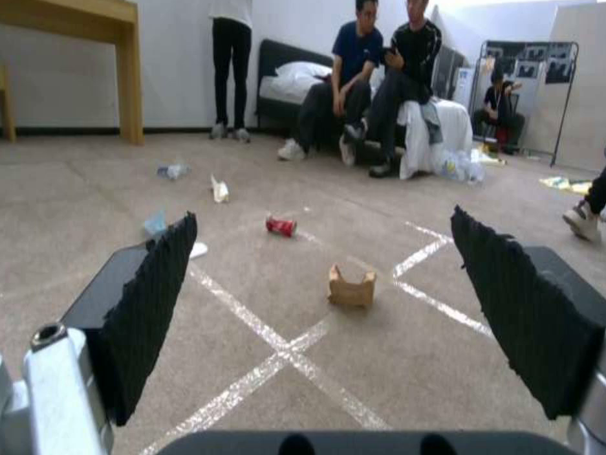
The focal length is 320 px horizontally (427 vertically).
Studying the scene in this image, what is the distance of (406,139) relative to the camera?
264.0 cm

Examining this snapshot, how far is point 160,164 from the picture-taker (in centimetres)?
210.4

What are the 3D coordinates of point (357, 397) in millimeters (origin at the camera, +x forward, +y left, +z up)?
(696, -120, -282)

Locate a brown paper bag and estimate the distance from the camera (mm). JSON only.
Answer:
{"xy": [352, 287], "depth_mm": 958}

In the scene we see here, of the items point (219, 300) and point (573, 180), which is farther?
point (573, 180)

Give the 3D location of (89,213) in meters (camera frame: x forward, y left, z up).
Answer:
(1.323, 0.903, 0.045)

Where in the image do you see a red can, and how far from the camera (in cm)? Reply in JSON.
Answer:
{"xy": [281, 226], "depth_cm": 136.7}

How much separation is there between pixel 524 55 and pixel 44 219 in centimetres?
658.0

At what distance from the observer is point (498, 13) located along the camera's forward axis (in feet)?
17.913

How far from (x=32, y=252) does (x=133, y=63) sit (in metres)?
1.727

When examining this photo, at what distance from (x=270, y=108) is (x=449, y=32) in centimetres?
422.9

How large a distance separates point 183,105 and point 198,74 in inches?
11.48

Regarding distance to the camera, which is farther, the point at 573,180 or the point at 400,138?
the point at 573,180

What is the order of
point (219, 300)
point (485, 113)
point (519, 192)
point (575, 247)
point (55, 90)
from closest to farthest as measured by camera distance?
point (219, 300) → point (575, 247) → point (55, 90) → point (519, 192) → point (485, 113)

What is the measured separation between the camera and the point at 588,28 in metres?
4.743

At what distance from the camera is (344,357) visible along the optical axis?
2.609 ft

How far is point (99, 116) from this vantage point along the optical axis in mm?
2634

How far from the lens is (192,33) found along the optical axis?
3.050 metres

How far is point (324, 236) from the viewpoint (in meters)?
1.433
